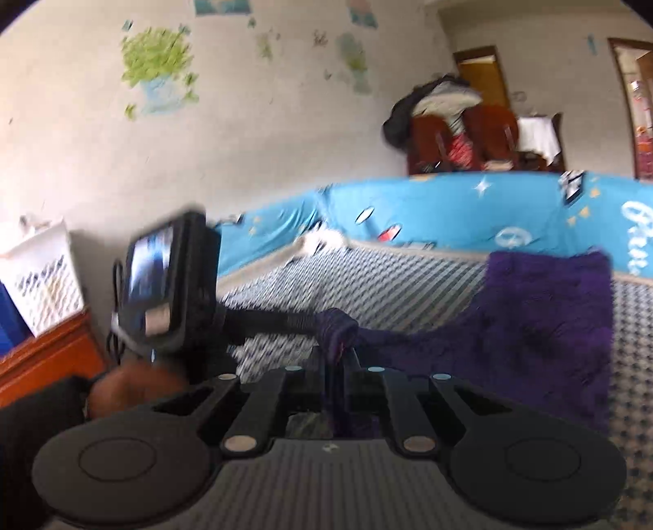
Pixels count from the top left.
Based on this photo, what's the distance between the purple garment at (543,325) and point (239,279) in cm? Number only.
67.1
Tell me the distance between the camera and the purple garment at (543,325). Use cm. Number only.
29.5
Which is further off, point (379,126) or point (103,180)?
point (379,126)
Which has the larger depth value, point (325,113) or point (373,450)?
point (325,113)
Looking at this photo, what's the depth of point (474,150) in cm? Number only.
157.6
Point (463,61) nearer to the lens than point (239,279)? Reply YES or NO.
NO
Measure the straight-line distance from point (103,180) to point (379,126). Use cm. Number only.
163.6
